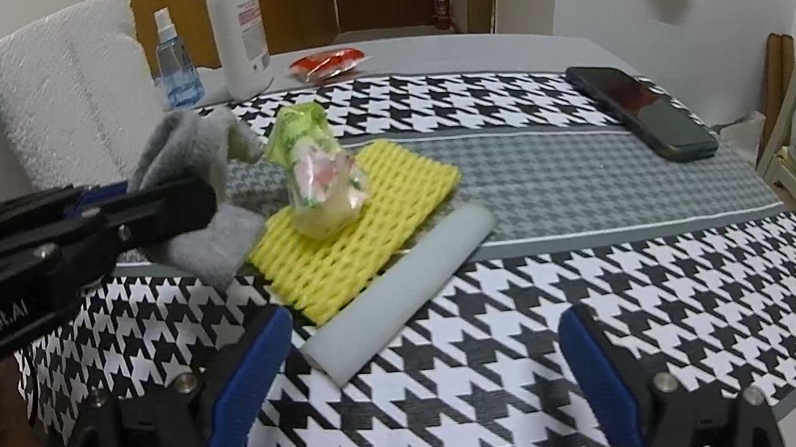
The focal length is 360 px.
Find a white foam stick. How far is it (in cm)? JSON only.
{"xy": [366, 326], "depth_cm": 13.3}
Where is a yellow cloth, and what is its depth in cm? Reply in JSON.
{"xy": [317, 276], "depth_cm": 15.1}
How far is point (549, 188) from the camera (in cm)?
20.7
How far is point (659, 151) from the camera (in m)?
0.230
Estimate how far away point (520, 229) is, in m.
0.183
